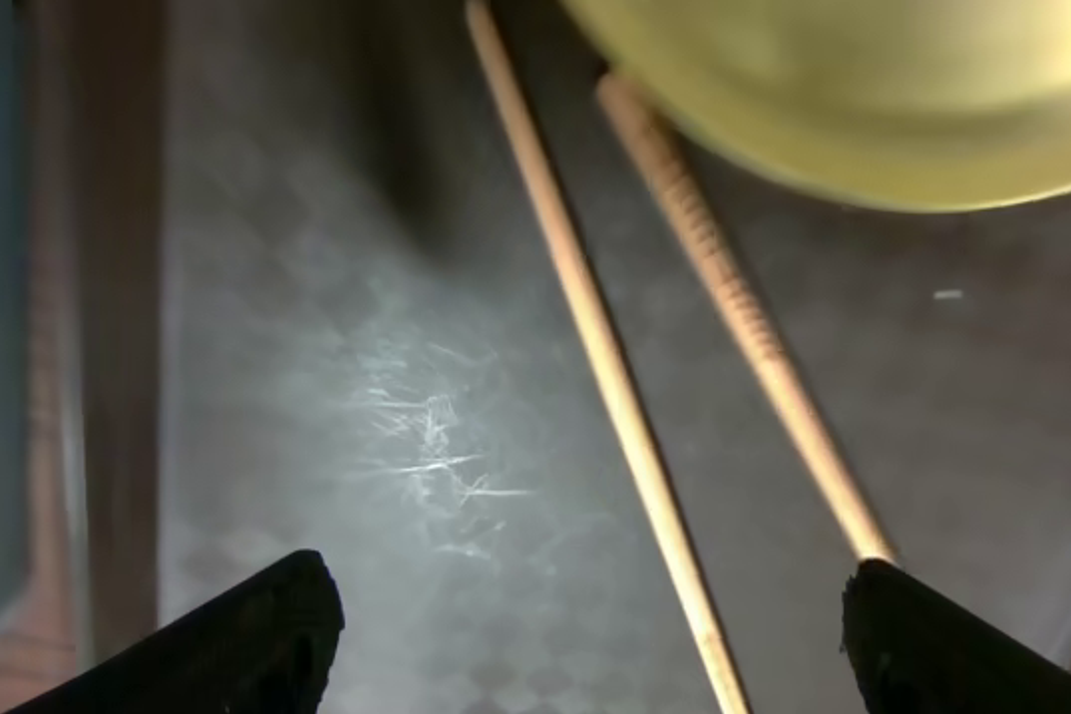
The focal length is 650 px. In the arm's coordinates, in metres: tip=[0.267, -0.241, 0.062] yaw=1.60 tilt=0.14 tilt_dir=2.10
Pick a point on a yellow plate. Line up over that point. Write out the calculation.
Yellow plate: pixel (920, 106)
Going straight down, the gripper lands at: (554, 399)
Error right in the image ≈ 0.077 m
Error up in the image ≈ 0.066 m
Image right, in the arm's axes = (cos(yaw), sin(yaw)) = (cos(1.60), sin(1.60)) = (-0.029, 1.000)
Image up, in the arm's axes = (-sin(yaw), cos(yaw)) = (-1.000, -0.029)
Move = error right · image right + error up · image up = 0.077 · (-0.029, 1.000) + 0.066 · (-1.000, -0.029) = (-0.068, 0.075) m
New position = tip + move = (0.267, -0.241) + (-0.068, 0.075) = (0.199, -0.166) m
Length of the move = √((-0.068)² + 0.075²) = 0.101 m
Lined up already (within 0.02 m)? 0.101 ≥ 0.02, so no
